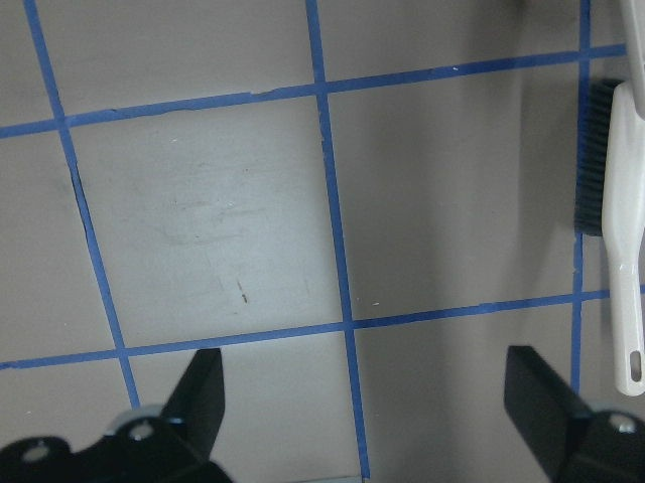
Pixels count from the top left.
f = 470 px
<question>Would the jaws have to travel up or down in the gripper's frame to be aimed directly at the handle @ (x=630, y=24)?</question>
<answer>up</answer>
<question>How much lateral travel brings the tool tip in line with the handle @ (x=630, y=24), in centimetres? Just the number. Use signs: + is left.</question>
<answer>-21.0</answer>
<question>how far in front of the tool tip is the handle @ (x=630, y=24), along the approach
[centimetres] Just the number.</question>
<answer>23.7</answer>
